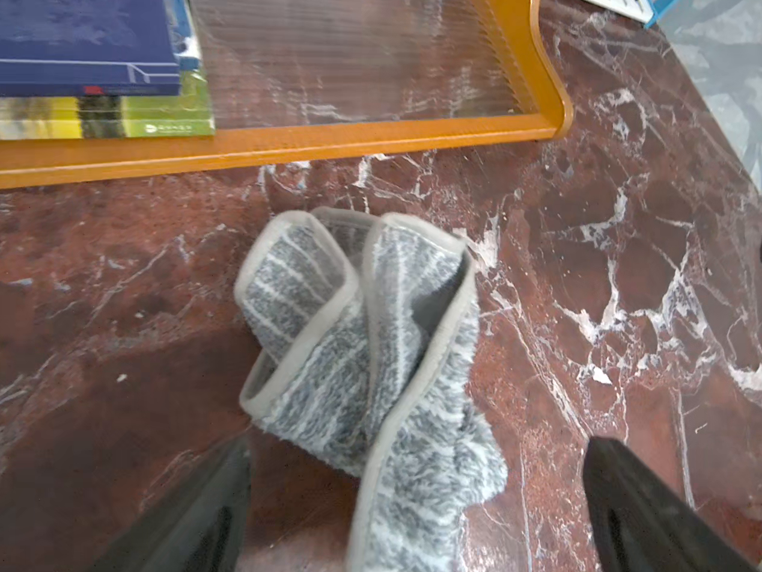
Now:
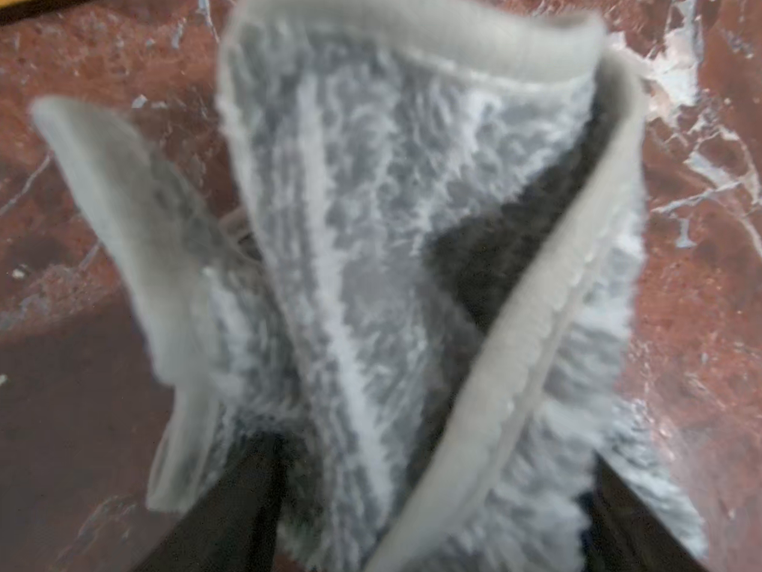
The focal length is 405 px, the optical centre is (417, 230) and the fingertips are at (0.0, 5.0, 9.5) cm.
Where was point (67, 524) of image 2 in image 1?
[157, 465]
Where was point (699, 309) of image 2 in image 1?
[494, 366]
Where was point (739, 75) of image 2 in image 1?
[514, 256]
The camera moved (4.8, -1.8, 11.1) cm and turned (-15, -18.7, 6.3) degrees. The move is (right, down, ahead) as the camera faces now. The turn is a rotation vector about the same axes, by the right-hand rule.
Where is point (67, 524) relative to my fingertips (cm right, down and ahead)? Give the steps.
In image 1: (157, 465)
Lens distortion: small
With the camera's turn undone = (157, 465) rotated by (15, 18.7, -6.3) degrees = (348, 335)
Parallax in x = 348 − 67 = 281 px
Pixels from centre = 348 − 417 = -69 px
Depth = (focal length × move right − pixels from centre × move ahead) ÷ parallax = (405 × 4.8 − (-69) × 11.1) ÷ 281 = (1944 − (-765.9)) ÷ 281 = 2709.9 ÷ 281 = 9.6 cm
Right of the camera ≈ -8.4 cm
Down from the camera ≈ 6.6 cm
Offset = (right, down, depth) − fingertips = (-8.4, 6.6, 9.6) − (0.0, 5.0, 9.5) = (-8.4, 1.6, 0.1) cm
Between the fingers? no
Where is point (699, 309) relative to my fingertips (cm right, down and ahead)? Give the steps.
In image 1: (494, 366)
Lens distortion: small, but non-square pixels can throw off triangulation
Estimated depth ≈ 12.3 cm
Right of the camera ≈ 8.6 cm
Down from the camera ≈ 2.2 cm
Offset = (right, down, depth) − fingertips = (8.6, 2.2, 12.3) − (0.0, 5.0, 9.5) = (8.6, -2.8, 2.8) cm
Between the fingers? no
